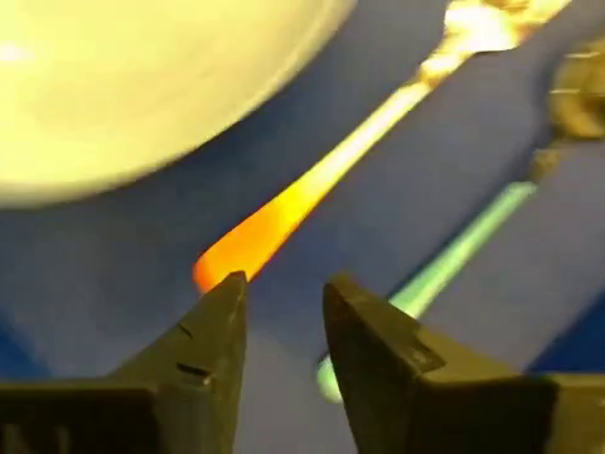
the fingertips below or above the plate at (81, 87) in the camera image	Below.
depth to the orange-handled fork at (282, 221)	16.1 cm.
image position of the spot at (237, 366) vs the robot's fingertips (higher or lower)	Lower.
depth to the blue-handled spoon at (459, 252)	15.9 cm.
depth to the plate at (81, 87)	16.5 cm.
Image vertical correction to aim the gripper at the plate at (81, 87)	Up.
